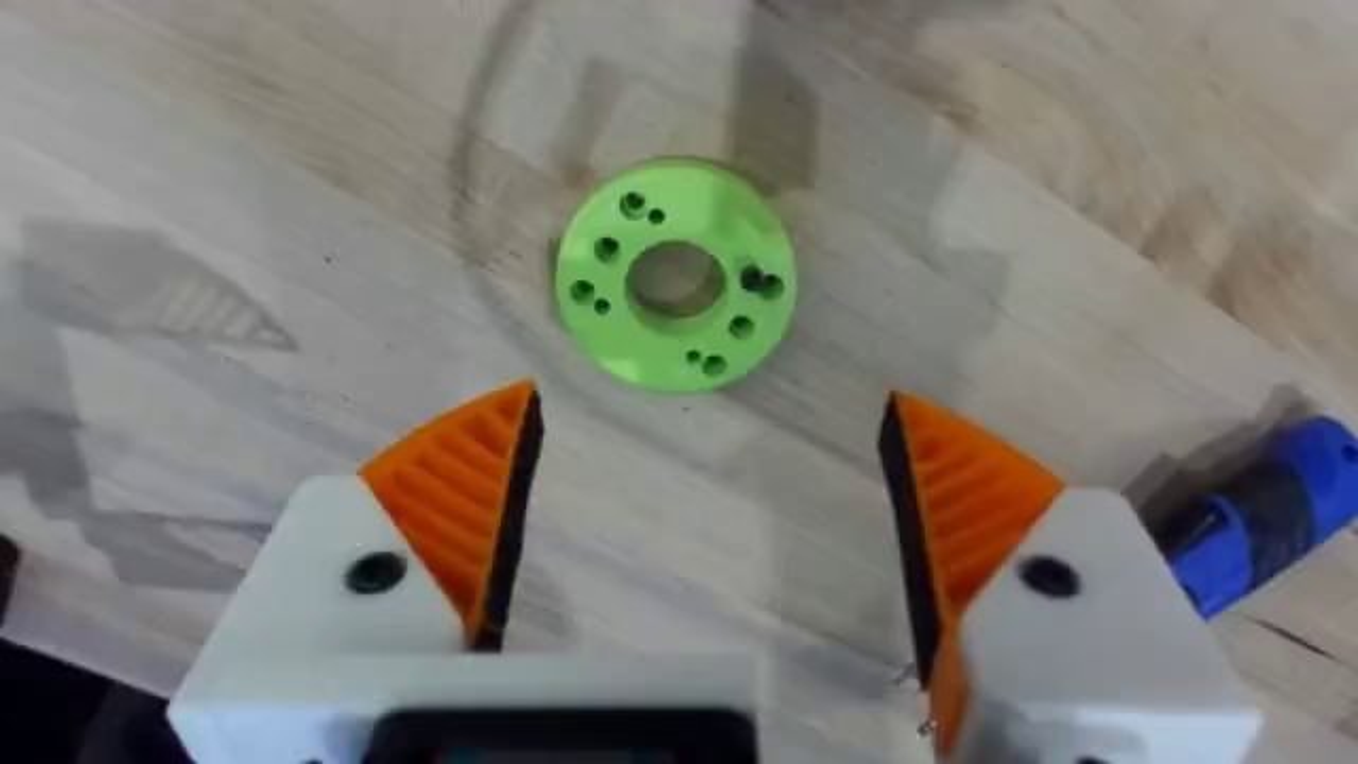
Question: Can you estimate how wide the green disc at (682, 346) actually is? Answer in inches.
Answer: 3.4 in.

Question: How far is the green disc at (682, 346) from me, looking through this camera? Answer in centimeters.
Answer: 29.4 cm.

